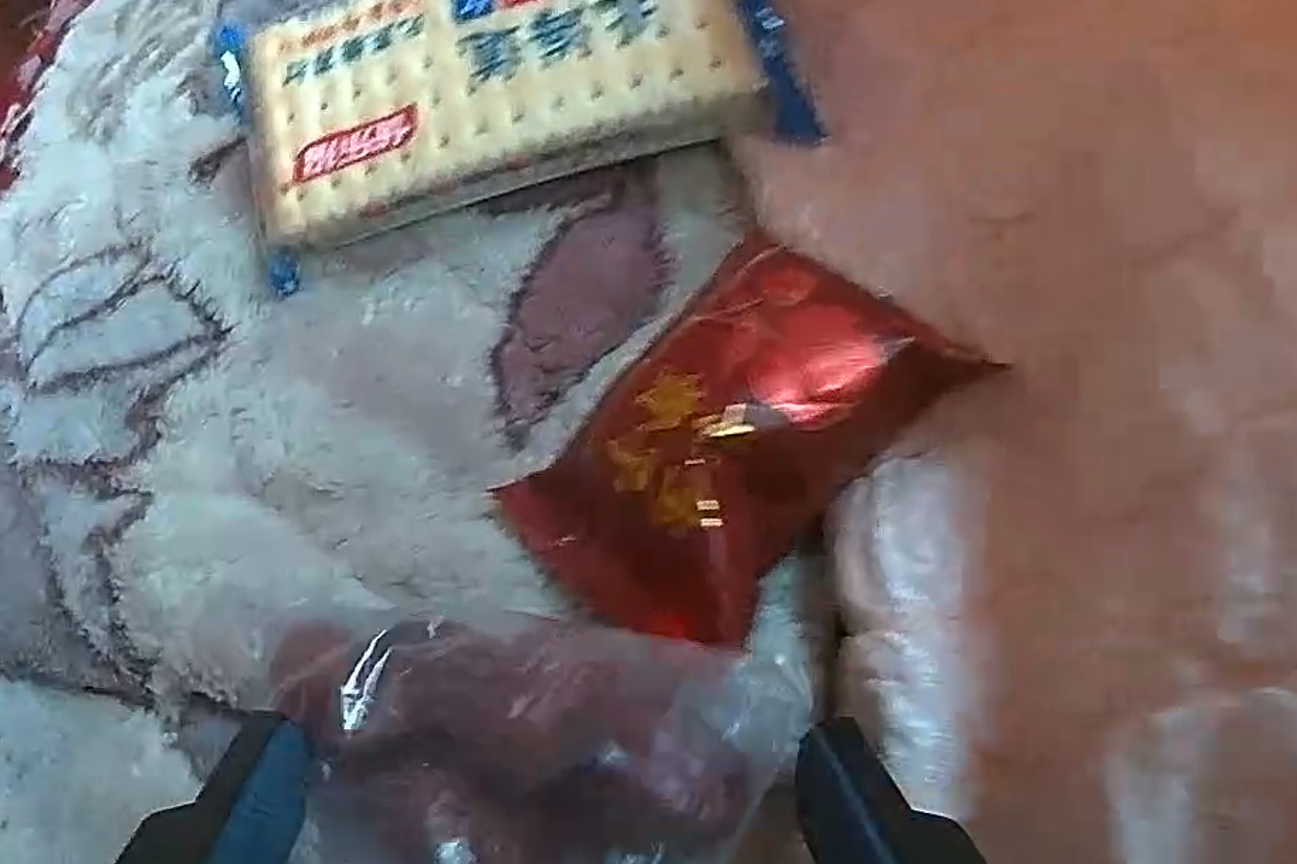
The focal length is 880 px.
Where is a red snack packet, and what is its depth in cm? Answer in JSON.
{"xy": [731, 447], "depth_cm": 11.9}
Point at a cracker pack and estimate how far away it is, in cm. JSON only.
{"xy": [504, 64], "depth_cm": 15.7}
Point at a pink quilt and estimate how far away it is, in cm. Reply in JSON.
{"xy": [1270, 234], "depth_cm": 7.3}
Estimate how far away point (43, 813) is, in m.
0.159
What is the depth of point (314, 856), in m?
0.122
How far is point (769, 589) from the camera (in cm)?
13.7
